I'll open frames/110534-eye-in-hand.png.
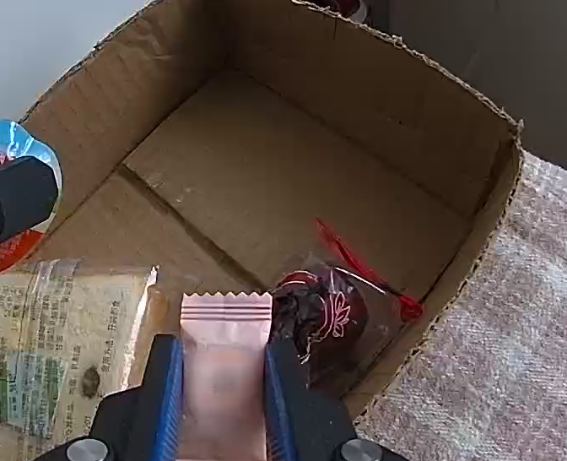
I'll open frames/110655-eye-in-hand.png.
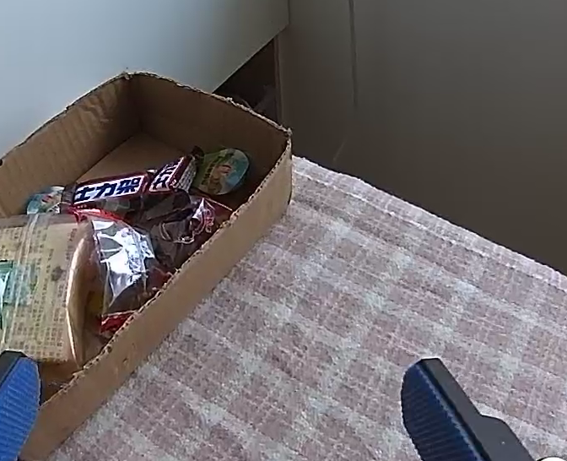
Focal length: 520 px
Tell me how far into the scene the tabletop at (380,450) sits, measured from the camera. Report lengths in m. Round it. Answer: Around 0.27 m.
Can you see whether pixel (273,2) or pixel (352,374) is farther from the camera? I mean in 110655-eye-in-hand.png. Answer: Pixel (273,2).
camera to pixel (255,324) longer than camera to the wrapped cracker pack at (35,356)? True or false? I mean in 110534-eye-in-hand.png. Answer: False
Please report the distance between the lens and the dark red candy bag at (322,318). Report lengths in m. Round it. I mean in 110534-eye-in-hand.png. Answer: Depth: 0.17 m.
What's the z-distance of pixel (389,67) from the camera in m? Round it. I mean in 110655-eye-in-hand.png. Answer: Maybe 0.72 m.
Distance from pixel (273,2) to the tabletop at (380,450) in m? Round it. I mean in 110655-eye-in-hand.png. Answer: Approximately 0.64 m.
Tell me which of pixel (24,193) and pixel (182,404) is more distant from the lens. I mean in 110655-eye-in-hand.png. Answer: Pixel (24,193).
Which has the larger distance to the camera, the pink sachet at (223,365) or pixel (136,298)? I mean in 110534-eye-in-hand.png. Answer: Pixel (136,298) sits farther back.
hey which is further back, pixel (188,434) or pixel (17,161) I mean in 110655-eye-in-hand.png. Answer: That would be pixel (17,161).
